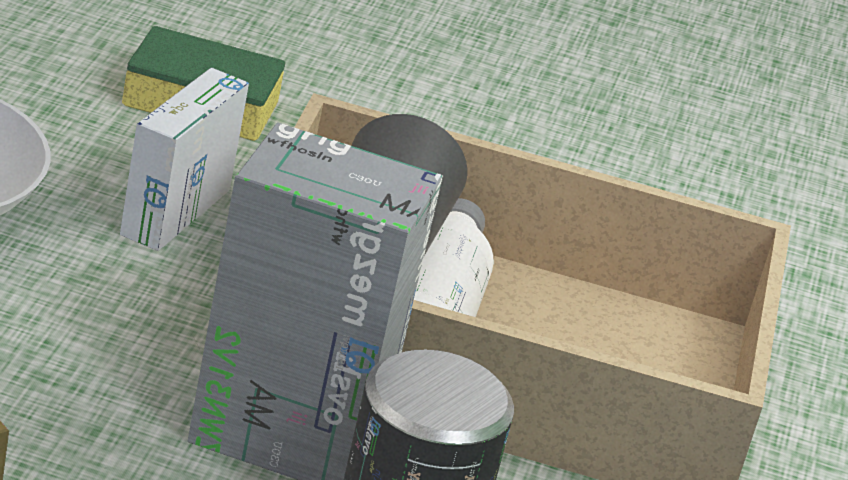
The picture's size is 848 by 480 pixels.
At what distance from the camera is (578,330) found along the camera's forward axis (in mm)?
1452

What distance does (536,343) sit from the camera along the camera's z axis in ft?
4.268

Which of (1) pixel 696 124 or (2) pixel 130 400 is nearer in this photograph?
(2) pixel 130 400

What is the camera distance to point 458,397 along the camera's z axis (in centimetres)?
118.4

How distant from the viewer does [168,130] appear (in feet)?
4.610

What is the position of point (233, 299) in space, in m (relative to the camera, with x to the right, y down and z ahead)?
(-0.097, 0.030, 1.240)

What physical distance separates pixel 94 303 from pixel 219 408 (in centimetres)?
14.4

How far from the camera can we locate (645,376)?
1297 millimetres

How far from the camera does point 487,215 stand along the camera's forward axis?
1.491 m

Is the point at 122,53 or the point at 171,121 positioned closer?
the point at 171,121

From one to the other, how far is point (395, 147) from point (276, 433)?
0.193 meters

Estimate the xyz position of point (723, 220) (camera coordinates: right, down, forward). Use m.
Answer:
(0.180, -0.012, 1.459)

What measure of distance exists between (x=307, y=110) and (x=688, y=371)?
0.276 meters

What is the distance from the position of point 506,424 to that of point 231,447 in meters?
0.179

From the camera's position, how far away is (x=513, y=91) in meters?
1.697

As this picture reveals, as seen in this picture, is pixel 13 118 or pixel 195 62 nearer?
pixel 13 118

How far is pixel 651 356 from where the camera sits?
4.737ft
